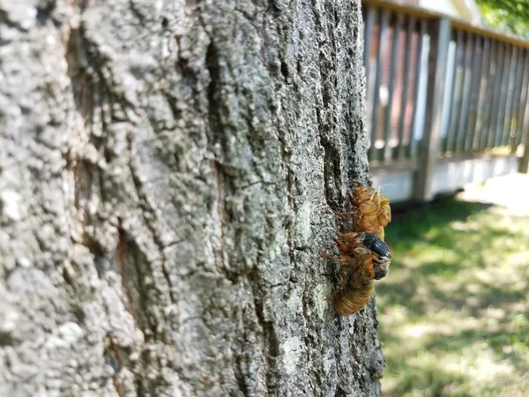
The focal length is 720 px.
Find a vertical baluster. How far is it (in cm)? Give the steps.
Location: (378, 80)
Edge pixels: (371, 158), (385, 10)
Size in the image = √((385 − 371)² + (158 − 10)²) = 149 px
Physical size ≈ 87.3 cm
Depth = focal length × physical size / size in the image = 720 × 87.3 / 149 = 421.9 cm
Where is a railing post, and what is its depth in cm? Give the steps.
Location: (432, 108)
Edge pixels: (423, 199), (443, 18)
Size in the image = √((443 − 423)² + (199 − 18)²) = 182 px
Physical size ≈ 118.2 cm
Depth = focal length × physical size / size in the image = 720 × 118.2 / 182 = 467.6 cm
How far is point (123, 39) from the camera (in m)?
2.009
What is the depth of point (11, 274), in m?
2.005
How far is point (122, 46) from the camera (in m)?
2.010
